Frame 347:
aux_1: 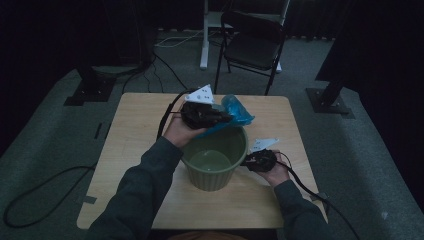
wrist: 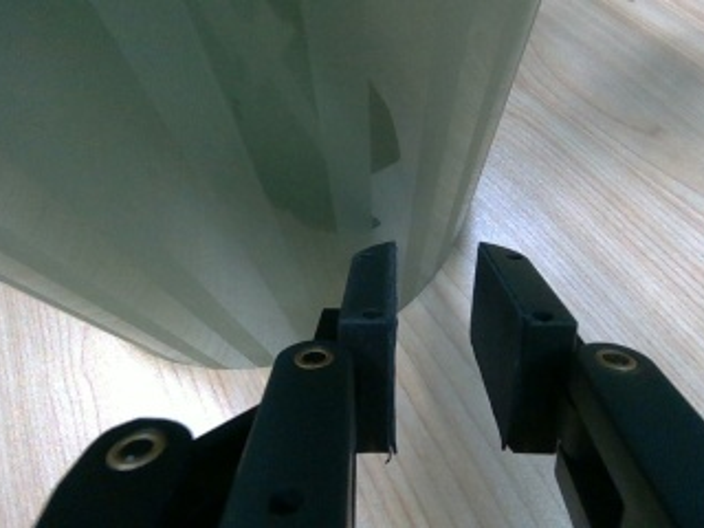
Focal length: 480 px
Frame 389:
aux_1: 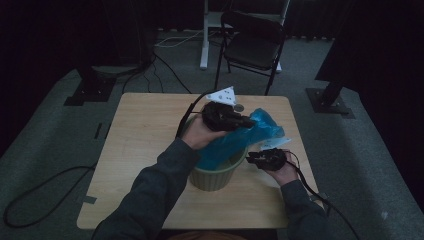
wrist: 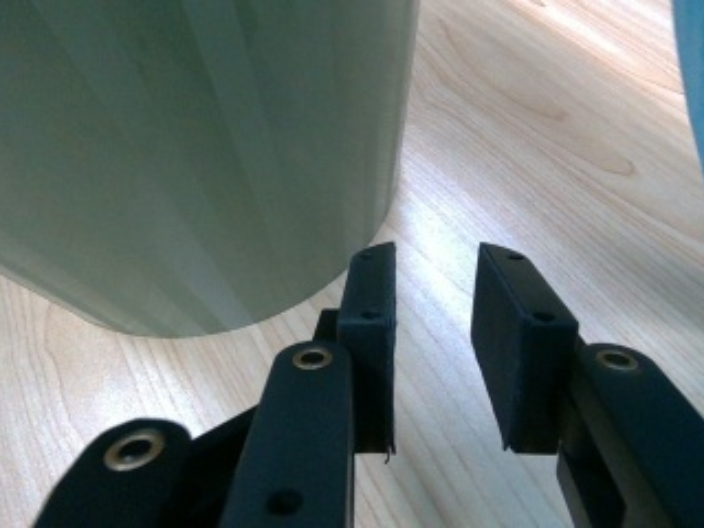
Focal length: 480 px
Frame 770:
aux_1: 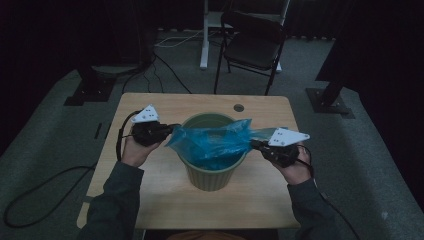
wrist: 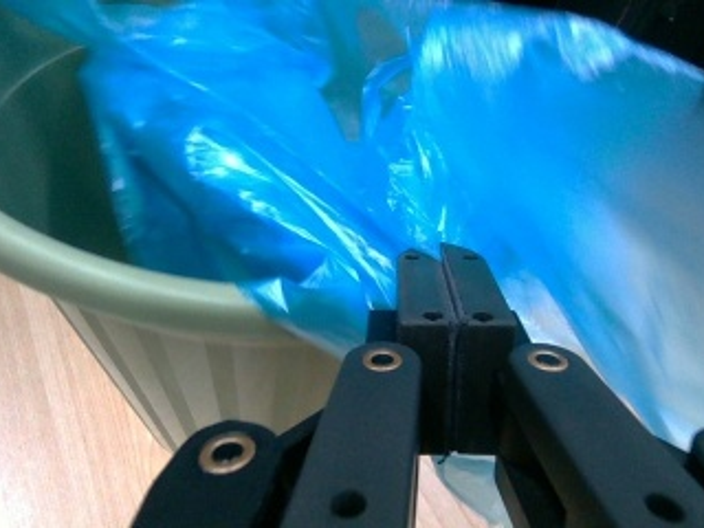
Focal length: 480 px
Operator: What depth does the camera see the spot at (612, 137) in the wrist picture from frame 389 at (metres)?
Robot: 0.209 metres
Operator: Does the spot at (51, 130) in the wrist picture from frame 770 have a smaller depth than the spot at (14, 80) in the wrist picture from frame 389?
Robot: No
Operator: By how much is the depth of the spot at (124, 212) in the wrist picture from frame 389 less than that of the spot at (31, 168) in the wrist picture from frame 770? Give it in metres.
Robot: 0.087 metres
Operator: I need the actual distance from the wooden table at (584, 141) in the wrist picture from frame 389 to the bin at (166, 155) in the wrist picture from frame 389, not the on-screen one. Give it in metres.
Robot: 0.182 metres
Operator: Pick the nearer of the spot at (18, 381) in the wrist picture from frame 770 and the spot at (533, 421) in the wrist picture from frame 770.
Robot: The spot at (533, 421) in the wrist picture from frame 770
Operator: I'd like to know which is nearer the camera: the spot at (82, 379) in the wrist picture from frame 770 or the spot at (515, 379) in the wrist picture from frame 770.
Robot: The spot at (515, 379) in the wrist picture from frame 770
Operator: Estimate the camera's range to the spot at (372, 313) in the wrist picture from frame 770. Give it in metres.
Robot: 0.090 metres
